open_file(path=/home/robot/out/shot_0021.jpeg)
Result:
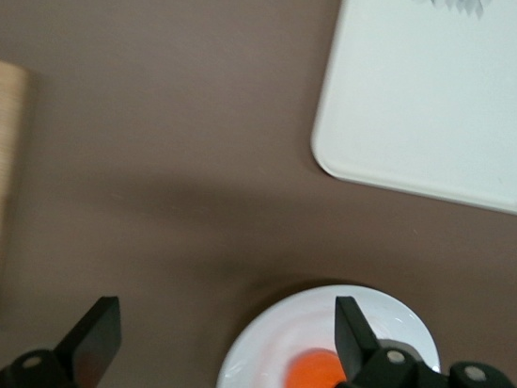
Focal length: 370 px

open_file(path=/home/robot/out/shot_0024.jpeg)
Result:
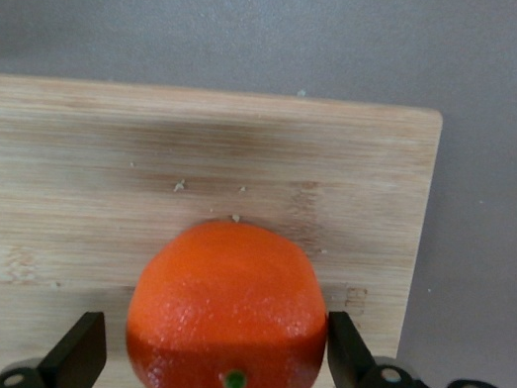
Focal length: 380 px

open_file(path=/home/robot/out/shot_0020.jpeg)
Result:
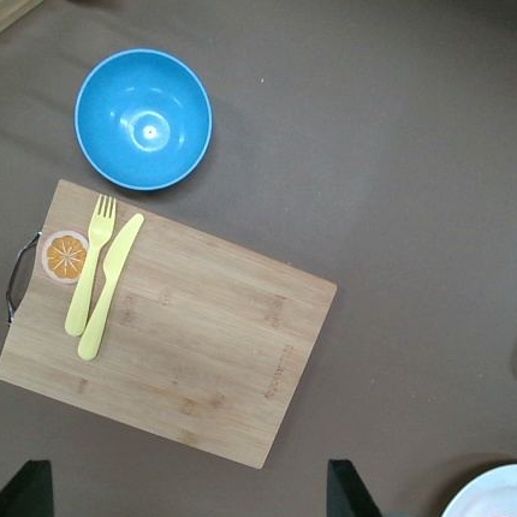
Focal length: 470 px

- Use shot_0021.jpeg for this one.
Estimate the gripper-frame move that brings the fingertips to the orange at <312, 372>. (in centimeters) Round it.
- 7 cm right, then 16 cm down, then 18 cm forward.
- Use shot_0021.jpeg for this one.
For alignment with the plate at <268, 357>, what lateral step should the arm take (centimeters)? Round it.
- 3 cm right.
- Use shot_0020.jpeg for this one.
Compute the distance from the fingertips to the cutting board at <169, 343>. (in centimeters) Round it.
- About 37 cm.
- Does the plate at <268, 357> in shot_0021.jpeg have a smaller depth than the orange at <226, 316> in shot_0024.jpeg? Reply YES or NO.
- NO.
